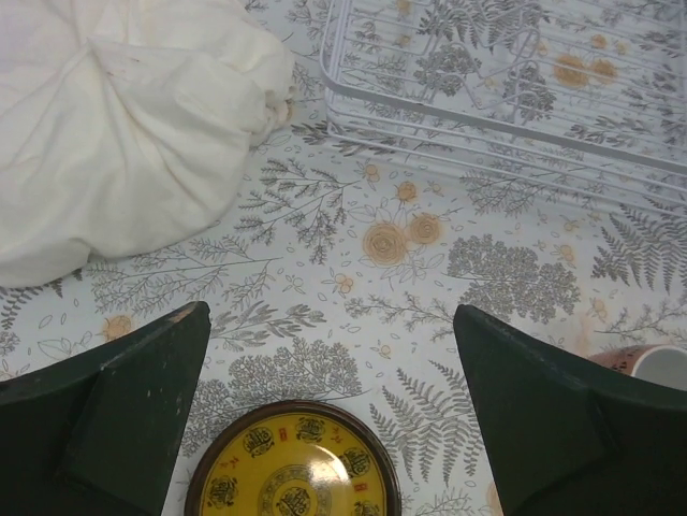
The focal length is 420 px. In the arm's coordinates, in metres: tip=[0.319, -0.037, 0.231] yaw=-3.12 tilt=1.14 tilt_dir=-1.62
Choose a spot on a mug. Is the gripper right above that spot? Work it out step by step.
Mug: pixel (659, 364)
Going straight down, the gripper lands at: (294, 347)
Error right in the image ~ 0.268 m
Error up in the image ~ -0.014 m
Image right, in the arm's axes = (cos(yaw), sin(yaw)) = (cos(-3.12), sin(-3.12)) = (-1.000, -0.022)
Image up, in the arm's axes = (-sin(yaw), cos(yaw)) = (0.022, -1.000)
Move = error right * image right + error up * image up = 0.268 * (-1.000, -0.022) + (-0.014) * (0.022, -1.000) = (-0.268, 0.008) m
New position = tip + move = (0.319, -0.037) + (-0.268, 0.008) = (0.051, -0.029) m
Length of the move = sqrt((-0.268)**2 + 0.008**2) = 0.268 m
Lined up (within 0.02 m)? 0.268 >= 0.02, so no
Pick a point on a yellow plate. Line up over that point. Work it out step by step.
Yellow plate: pixel (292, 457)
Going straight down, the gripper lands at: (294, 347)
Error right in the image ~ 0.000 m
Error up in the image ~ -0.083 m
Image right, in the arm's axes = (cos(yaw), sin(yaw)) = (cos(-3.12), sin(-3.12)) = (-1.000, -0.022)
Image up, in the arm's axes = (-sin(yaw), cos(yaw)) = (0.022, -1.000)
Move = error right * image right + error up * image up = 0.000 * (-1.000, -0.022) + (-0.083) * (0.022, -1.000) = (-0.002, 0.083) m
New position = tip + move = (0.319, -0.037) + (-0.002, 0.083) = (0.317, 0.046) m
Length of the move = sqrt((-0.002)**2 + 0.083**2) = 0.083 m
Lined up already (within 0.02 m)? 0.083 >= 0.02, so no
